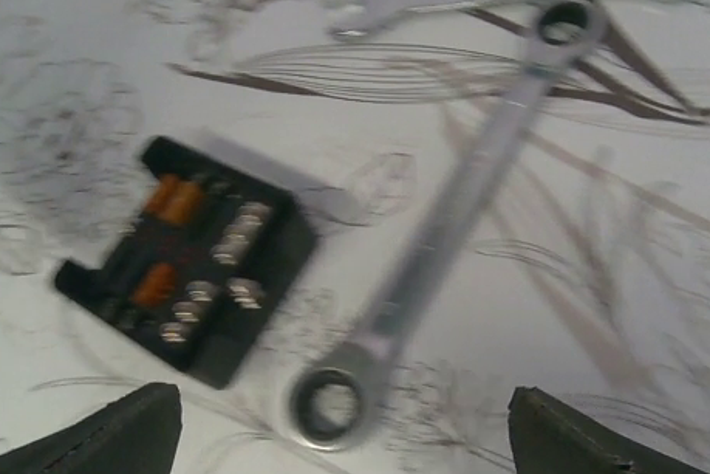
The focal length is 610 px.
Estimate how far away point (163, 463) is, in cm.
13.7
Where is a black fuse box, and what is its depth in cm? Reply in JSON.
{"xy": [198, 274], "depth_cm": 25.6}
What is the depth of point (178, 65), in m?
0.335
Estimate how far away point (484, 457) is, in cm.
22.9
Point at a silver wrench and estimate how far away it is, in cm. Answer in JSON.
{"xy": [353, 375], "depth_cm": 23.9}
